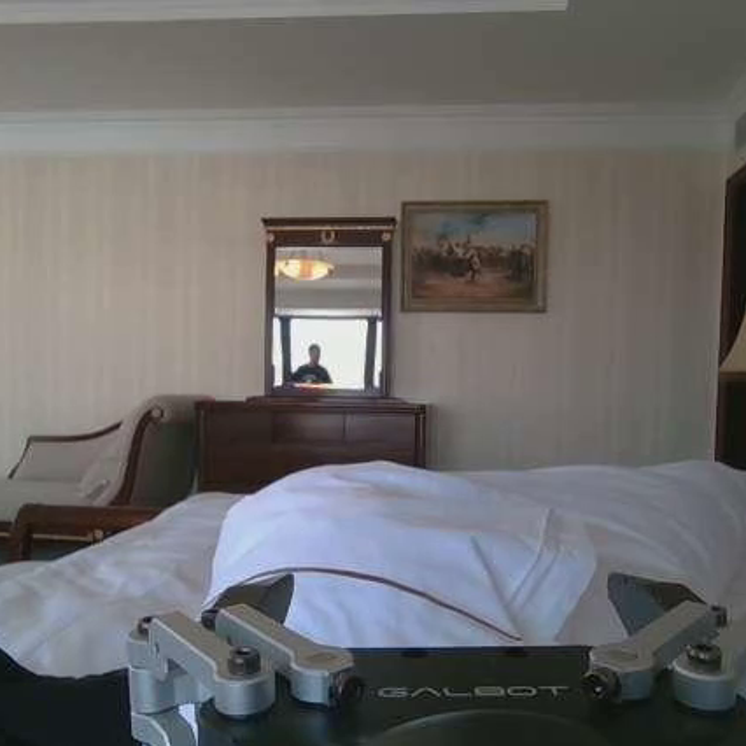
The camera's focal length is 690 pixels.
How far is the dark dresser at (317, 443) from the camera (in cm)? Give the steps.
Physical size ≈ 114.5 cm
Edge pixels: (199, 446), (425, 441)
Size in the image = √((425 - 199)² + (446 - 441)²) = 226 px
Distance from the camera = focal length · physical size / size in the image = 690 · 114.5 / 226 = 349.6 cm
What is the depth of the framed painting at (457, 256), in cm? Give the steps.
Physical size ≈ 77.1 cm
Edge pixels: (403, 256), (543, 256)
Size in the image = 543 - 403 = 140 px
Distance from the camera = focal length · physical size / size in the image = 690 · 77.1 / 140 = 380.0 cm
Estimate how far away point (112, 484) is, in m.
3.299
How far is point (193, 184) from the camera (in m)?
3.918
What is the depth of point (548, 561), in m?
0.617
